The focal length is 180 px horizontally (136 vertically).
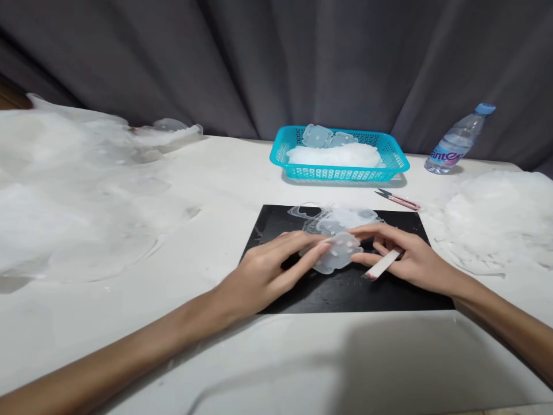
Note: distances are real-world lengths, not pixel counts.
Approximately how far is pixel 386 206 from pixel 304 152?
0.254m

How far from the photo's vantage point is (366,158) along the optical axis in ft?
1.228

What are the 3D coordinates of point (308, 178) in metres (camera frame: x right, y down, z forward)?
(0.066, -0.082, 0.397)

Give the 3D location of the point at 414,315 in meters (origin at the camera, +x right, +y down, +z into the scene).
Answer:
(0.162, 0.179, 0.186)

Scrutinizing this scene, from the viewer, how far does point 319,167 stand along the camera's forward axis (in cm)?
35.5

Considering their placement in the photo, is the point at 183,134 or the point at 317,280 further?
the point at 183,134

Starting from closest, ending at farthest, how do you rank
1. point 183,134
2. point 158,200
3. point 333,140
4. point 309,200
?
1. point 309,200
2. point 158,200
3. point 333,140
4. point 183,134

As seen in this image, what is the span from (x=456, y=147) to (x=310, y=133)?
351 millimetres

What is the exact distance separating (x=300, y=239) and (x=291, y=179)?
24.7 cm

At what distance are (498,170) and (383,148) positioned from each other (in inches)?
10.29

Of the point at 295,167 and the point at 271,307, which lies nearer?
the point at 271,307

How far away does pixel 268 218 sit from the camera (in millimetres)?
341

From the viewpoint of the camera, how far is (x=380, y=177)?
1.170 feet

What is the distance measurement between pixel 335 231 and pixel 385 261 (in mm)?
115

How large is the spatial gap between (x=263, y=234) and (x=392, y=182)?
12.29 inches

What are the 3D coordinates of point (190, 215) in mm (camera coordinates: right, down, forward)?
(-128, 18, 368)

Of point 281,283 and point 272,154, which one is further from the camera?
point 272,154

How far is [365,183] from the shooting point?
14.74 inches

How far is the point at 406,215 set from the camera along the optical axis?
299mm

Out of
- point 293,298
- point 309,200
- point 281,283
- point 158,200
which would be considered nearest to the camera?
point 281,283

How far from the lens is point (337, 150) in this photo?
0.407 m

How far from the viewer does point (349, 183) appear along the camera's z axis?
383 mm

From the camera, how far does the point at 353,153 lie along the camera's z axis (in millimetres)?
387
